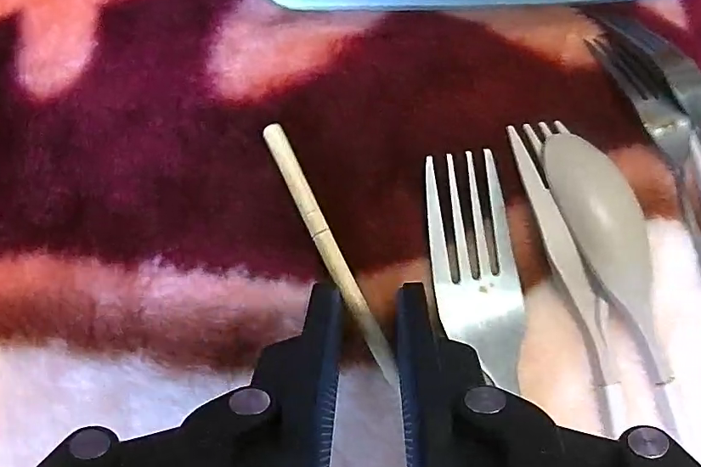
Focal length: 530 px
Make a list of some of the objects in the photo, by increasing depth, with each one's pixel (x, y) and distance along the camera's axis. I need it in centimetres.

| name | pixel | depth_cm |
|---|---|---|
| metal fork | [478, 297] | 13.1 |
| metal spoon | [600, 208] | 13.8 |

